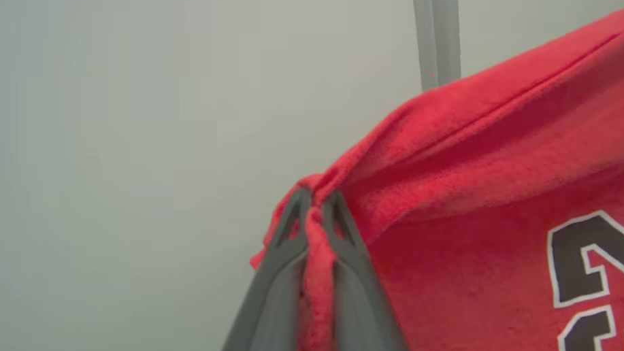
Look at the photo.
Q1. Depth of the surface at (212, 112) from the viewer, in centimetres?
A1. approx. 31.9 cm

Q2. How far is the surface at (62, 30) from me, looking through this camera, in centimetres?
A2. approx. 24.0 cm

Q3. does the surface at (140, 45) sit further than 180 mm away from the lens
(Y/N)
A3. Y

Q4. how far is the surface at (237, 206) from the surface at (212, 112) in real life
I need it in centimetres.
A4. approx. 11.5 cm

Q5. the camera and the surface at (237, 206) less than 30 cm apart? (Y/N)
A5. N

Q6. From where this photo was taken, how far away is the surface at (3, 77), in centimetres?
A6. approx. 23.5 cm

